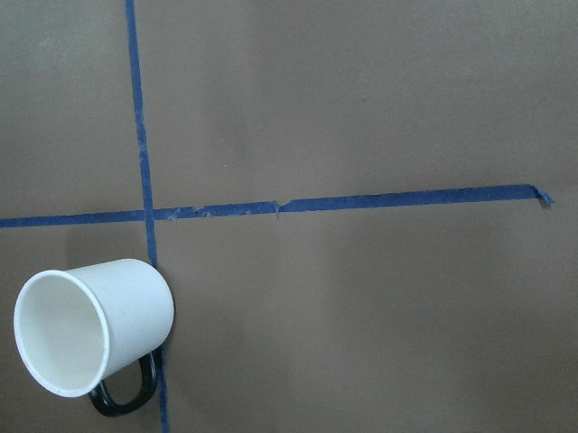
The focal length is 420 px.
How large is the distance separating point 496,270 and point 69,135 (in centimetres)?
39.1

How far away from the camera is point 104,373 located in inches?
11.76

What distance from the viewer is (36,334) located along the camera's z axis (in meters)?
0.331

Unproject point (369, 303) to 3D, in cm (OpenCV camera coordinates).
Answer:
(6.1, 6.7, 31.4)

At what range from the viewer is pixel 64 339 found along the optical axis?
1.138ft

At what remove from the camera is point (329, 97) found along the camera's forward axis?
1.033 ft

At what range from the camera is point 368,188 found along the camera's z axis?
30.9 cm

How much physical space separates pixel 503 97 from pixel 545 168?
0.054 m

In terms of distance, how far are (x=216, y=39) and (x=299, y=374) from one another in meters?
0.283

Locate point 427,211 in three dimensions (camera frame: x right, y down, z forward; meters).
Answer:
(0.098, -0.002, 0.296)

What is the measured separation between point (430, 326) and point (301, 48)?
22.9 centimetres

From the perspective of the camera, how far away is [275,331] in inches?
13.46

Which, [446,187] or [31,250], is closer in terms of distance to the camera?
[446,187]

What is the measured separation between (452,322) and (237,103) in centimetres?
23.4

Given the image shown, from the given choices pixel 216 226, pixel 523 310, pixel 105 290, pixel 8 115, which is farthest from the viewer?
pixel 8 115

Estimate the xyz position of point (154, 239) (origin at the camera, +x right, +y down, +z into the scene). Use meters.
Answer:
(-0.122, 0.022, 0.377)

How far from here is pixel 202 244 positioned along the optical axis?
1.182 feet

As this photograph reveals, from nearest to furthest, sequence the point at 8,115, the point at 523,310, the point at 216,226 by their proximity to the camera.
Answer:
the point at 523,310, the point at 216,226, the point at 8,115

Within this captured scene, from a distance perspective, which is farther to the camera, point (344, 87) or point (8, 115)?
point (8, 115)

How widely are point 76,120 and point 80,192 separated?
6.9 centimetres

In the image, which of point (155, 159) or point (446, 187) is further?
point (155, 159)

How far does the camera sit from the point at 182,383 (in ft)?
1.234

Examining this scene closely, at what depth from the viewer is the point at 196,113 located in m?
0.354
